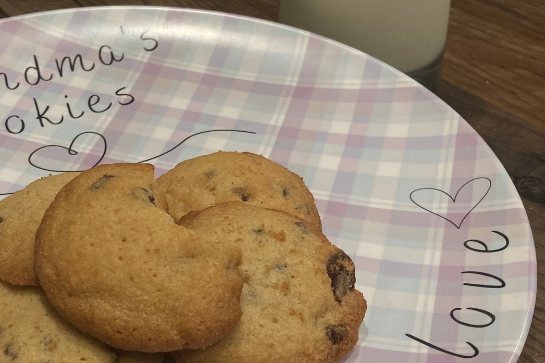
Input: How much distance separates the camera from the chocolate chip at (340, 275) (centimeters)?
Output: Approximately 35.0 cm
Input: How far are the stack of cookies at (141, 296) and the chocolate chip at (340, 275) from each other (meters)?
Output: Approximately 0.070 m
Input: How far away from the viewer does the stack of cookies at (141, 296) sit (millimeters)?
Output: Approximately 324 mm
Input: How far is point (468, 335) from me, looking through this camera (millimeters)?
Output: Approximately 338 mm
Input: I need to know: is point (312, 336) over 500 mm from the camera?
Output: No
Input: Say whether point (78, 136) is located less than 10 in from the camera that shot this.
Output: No
